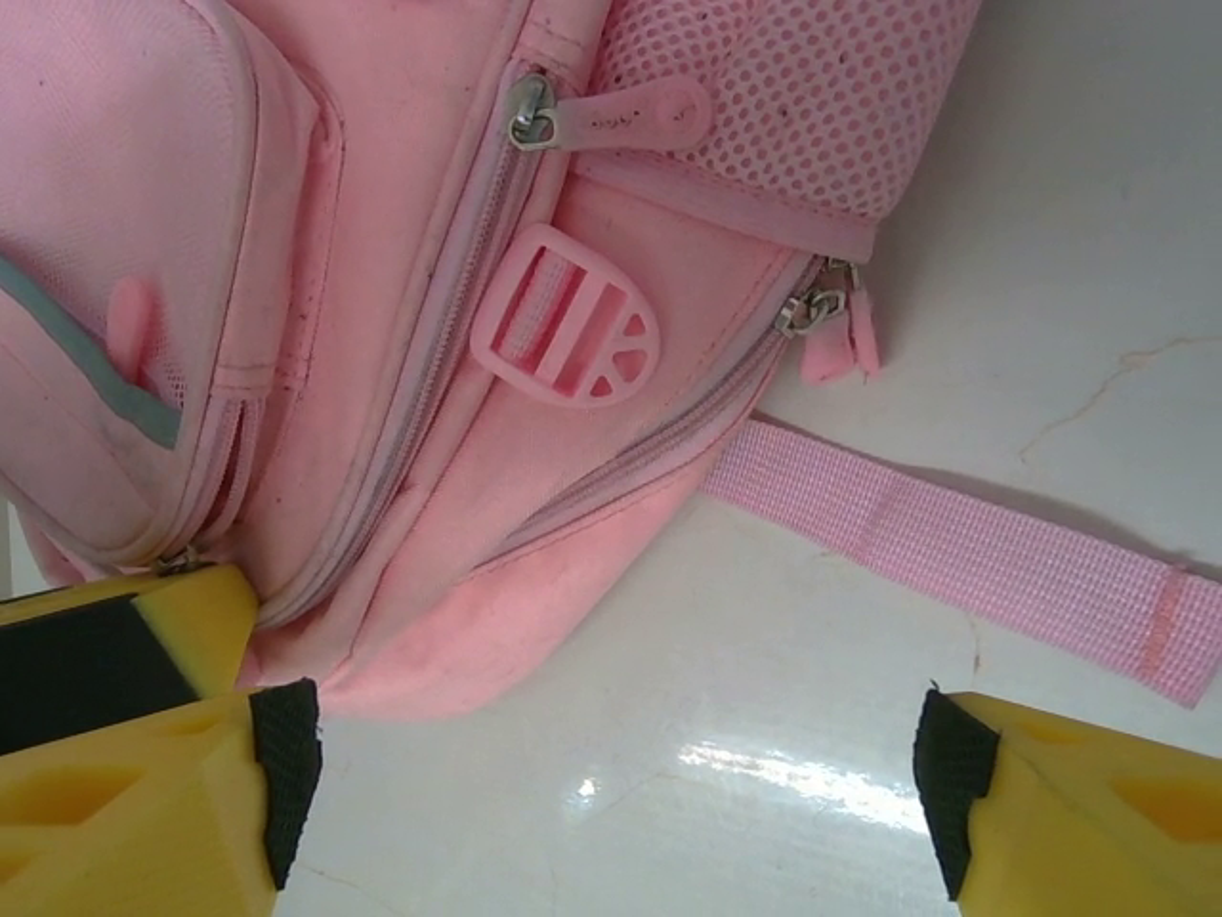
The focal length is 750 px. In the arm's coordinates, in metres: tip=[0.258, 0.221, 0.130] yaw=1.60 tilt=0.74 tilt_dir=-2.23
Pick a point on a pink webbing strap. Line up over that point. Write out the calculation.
Pink webbing strap: pixel (955, 554)
Spot straight below the gripper: (880, 583)
Offset right in the image ≈ 0.017 m
Offset up in the image ≈ 0.009 m
Image right, in the arm's axes = (cos(yaw), sin(yaw)) = (cos(1.60), sin(1.60)) = (-0.029, 1.000)
Image up, in the arm's axes = (-sin(yaw), cos(yaw)) = (-1.000, -0.029)
Move = offset right * image right + offset up * image up = 0.017 * (-0.029, 1.000) + 0.009 * (-1.000, -0.029) = (-0.009, 0.017) m
New position = tip + move = (0.258, 0.221) + (-0.009, 0.017) = (0.249, 0.238) m
Length of the move = sqrt((-0.009)^2 + 0.017^2) = 0.019 m
Lined up before the move (within 0.02 m)? 0.019 < 0.02, so yes
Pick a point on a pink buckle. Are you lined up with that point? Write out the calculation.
Pink buckle: pixel (568, 342)
Spot straight below the gripper: (880, 583)
Offset right in the image ≈ -0.047 m
Offset up in the image ≈ 0.056 m
Image right, in the arm's axes = (cos(yaw), sin(yaw)) = (cos(1.60), sin(1.60)) = (-0.029, 1.000)
Image up, in the arm's axes = (-sin(yaw), cos(yaw)) = (-1.000, -0.029)
Move = offset right * image right + offset up * image up = -0.047 * (-0.029, 1.000) + 0.056 * (-1.000, -0.029) = (-0.055, -0.049) m
New position = tip + move = (0.258, 0.221) + (-0.055, -0.049) = (0.203, 0.172) m
Length of the move = sqrt((-0.055)^2 + (-0.049)^2) = 0.074 m
Lined up (within 0.02 m)? 0.074 >= 0.02, so no
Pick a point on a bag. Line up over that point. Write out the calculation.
Bag: pixel (480, 480)
Spot straight below the gripper: (880, 583)
Offset right in the image ≈ -0.076 m
Offset up in the image ≈ 0.026 m
Image right, in the arm's axes = (cos(yaw), sin(yaw)) = (cos(1.60), sin(1.60)) = (-0.029, 1.000)
Image up, in the arm's axes = (-sin(yaw), cos(yaw)) = (-1.000, -0.029)
Move = offset right * image right + offset up * image up = -0.076 * (-0.029, 1.000) + 0.026 * (-1.000, -0.029) = (-0.024, -0.077) m
New position = tip + move = (0.258, 0.221) + (-0.024, -0.077) = (0.234, 0.144) m
Length of the move = sqrt((-0.024)^2 + (-0.077)^2) = 0.081 m
Lined up before the move (within 0.02 m)? 0.081 >= 0.02, so no
